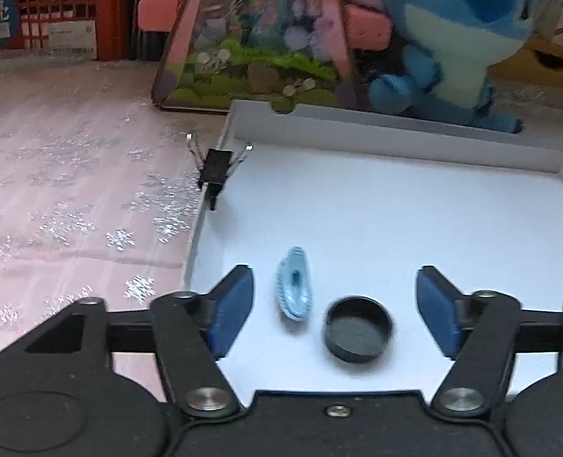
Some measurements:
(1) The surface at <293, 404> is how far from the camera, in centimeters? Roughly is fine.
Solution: 6 centimeters
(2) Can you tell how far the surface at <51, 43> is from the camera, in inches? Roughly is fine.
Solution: 16 inches
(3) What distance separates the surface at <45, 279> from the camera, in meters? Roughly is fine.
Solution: 0.21 meters
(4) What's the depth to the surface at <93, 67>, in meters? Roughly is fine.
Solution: 0.40 meters
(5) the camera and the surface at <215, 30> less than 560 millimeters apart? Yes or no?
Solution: yes
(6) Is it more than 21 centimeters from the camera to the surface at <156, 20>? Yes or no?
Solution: yes
